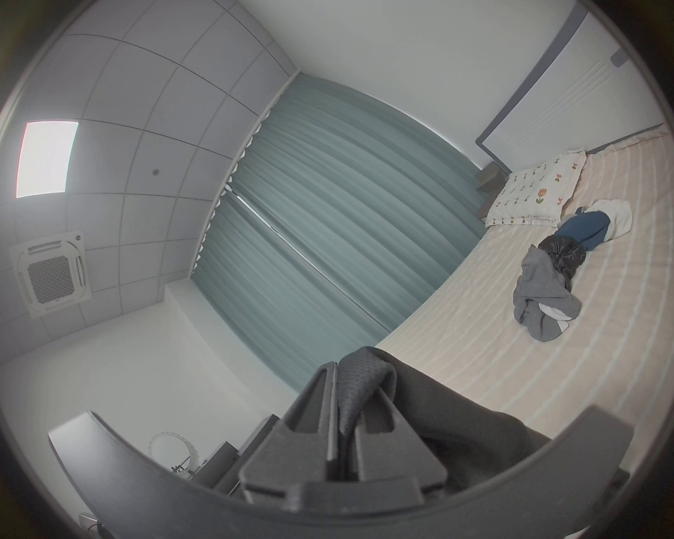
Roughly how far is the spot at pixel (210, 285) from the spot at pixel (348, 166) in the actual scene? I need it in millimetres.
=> 2471 millimetres.
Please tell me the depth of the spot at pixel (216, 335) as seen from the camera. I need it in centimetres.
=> 217.5 centimetres.
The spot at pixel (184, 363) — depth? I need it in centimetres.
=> 172.7 centimetres.
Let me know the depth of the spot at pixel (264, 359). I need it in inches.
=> 90.8 inches.
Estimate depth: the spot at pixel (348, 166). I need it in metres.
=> 1.535 metres.
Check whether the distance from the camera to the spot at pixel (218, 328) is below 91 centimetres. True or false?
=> False.
